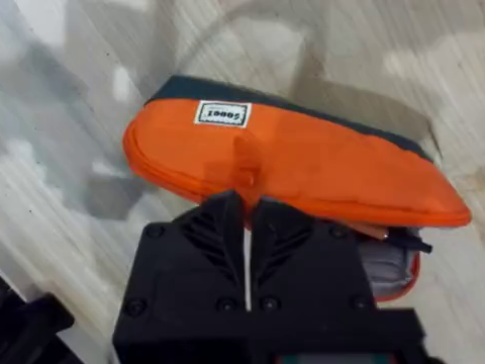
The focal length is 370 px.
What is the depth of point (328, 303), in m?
0.102
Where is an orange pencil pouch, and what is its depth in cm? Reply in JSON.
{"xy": [300, 167], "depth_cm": 22.8}
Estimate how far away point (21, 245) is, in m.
0.383
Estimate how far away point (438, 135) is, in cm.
27.9
